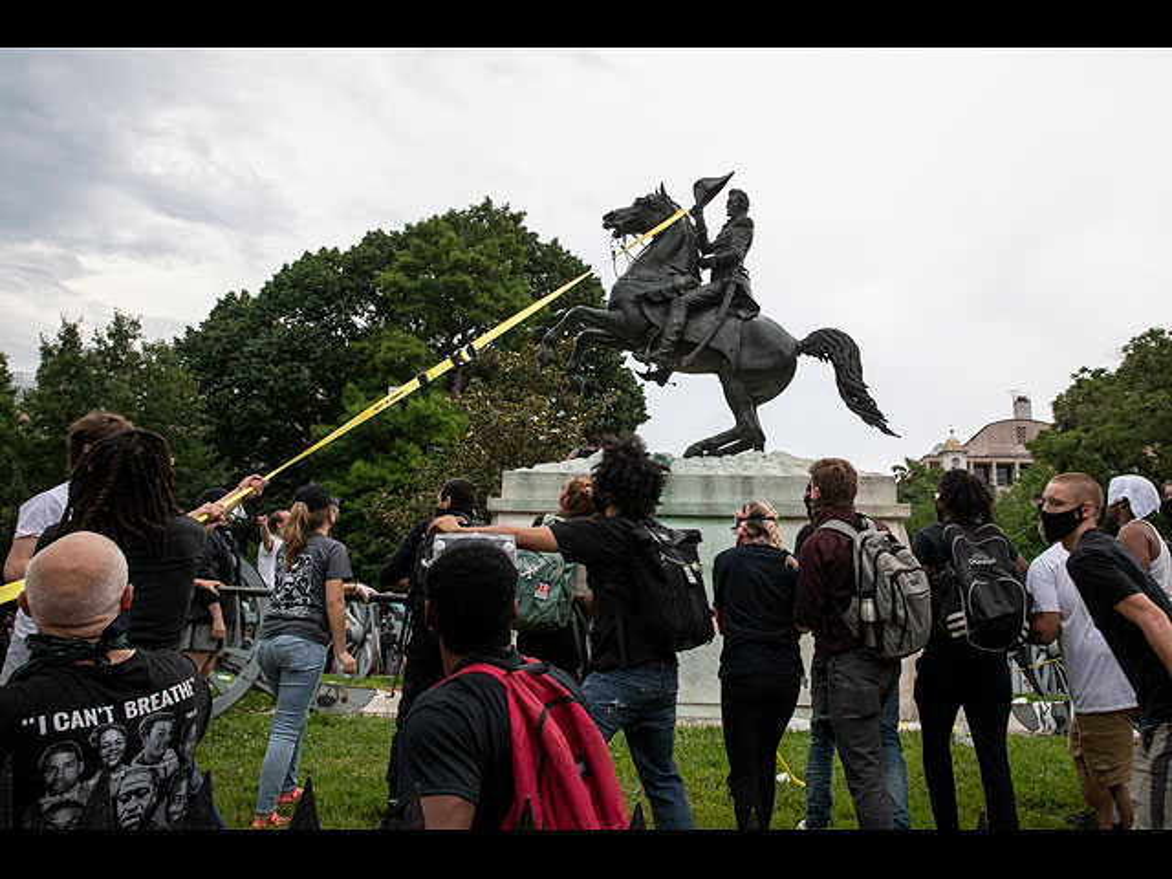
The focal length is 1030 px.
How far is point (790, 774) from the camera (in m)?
6.570
